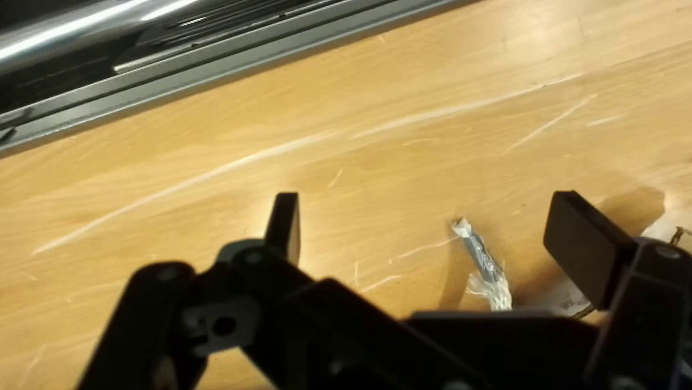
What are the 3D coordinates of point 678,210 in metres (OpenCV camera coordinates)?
(0.309, 0.015, 0.419)

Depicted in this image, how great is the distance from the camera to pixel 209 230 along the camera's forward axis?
361 mm

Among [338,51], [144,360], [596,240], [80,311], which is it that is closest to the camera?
[144,360]

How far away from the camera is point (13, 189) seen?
0.32 meters

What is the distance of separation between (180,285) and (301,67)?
9.37 inches

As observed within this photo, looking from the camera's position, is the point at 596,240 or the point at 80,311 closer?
the point at 596,240

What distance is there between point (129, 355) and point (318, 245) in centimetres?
30.1

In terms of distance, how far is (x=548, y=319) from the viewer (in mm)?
94

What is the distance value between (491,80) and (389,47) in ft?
0.26

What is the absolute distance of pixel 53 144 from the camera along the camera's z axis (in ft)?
1.03

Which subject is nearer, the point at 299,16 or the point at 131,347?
the point at 131,347

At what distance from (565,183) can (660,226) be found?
12.7 cm

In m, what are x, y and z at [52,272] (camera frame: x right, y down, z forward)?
(-0.233, 0.062, 0.359)

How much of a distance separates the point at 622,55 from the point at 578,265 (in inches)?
10.68

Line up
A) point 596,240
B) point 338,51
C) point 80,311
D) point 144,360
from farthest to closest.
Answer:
point 80,311 → point 338,51 → point 596,240 → point 144,360

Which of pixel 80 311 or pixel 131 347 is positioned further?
pixel 80 311

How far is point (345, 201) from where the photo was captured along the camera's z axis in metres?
0.36

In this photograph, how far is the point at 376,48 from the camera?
1.033 feet

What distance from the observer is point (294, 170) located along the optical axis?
1.136ft

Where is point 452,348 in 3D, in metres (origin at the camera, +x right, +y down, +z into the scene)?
(0.019, 0.027, 0.079)

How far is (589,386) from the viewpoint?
0.07 metres

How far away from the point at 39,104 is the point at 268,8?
0.621 ft

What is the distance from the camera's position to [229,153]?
33.3 centimetres
